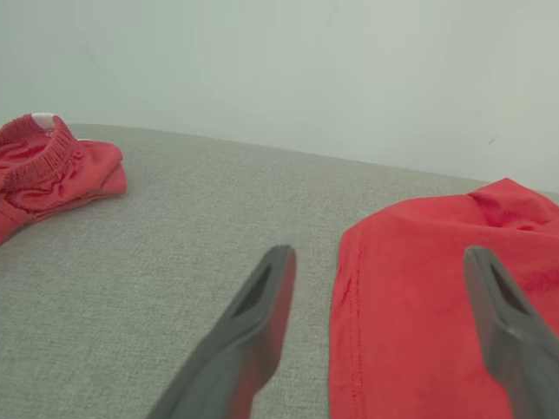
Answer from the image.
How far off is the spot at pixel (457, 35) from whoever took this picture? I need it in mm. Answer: around 570 millimetres
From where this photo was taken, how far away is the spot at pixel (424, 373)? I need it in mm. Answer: around 199 millimetres
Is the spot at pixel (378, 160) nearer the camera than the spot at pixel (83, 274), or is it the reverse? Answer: the spot at pixel (83, 274)
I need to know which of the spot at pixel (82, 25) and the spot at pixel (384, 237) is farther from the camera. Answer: the spot at pixel (82, 25)
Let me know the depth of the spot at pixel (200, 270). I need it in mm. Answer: around 276 millimetres
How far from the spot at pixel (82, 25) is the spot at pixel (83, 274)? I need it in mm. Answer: around 498 millimetres
